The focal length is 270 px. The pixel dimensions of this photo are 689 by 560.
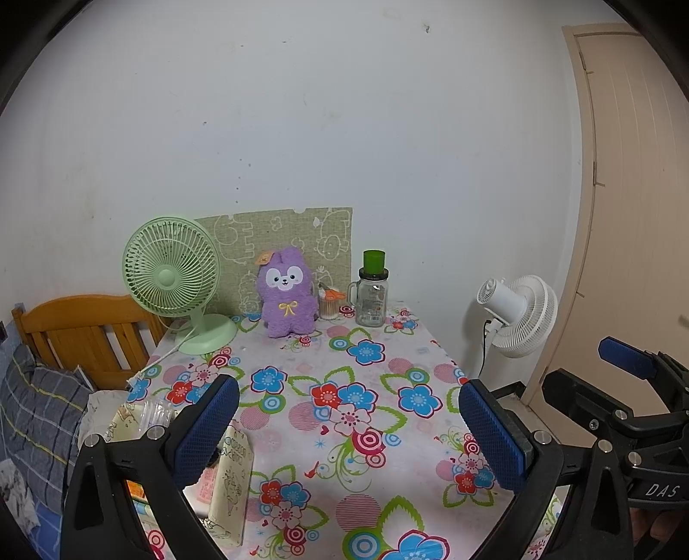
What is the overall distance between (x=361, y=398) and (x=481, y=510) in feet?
0.940

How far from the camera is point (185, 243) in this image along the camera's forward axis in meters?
0.421

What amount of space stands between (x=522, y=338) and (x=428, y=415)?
0.488 metres

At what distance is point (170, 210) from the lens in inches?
22.10

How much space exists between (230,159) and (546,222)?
115.3 cm

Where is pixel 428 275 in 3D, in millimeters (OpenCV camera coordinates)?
(260, -80, 819)

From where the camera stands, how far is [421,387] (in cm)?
47.3

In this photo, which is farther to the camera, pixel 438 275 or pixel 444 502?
pixel 438 275

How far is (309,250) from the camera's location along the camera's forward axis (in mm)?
706

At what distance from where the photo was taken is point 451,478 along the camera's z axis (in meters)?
0.294

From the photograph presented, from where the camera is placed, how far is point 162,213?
0.556m

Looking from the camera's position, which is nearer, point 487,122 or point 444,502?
point 444,502

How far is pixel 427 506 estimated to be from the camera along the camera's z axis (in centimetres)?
25.8

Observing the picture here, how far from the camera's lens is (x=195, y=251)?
43.5cm

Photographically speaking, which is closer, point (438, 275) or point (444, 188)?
point (444, 188)

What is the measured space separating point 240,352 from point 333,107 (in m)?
0.648

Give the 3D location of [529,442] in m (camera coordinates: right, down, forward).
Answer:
(0.058, 0.045, 0.061)

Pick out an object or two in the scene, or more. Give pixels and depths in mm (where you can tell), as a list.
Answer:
- green board (284, 241): 680 mm
- table (370, 435): 378 mm
- glass jar (373, 297)
- green fan (172, 276): 422 mm
- plush (287, 297): 616 mm
- small cup (330, 304): 689 mm
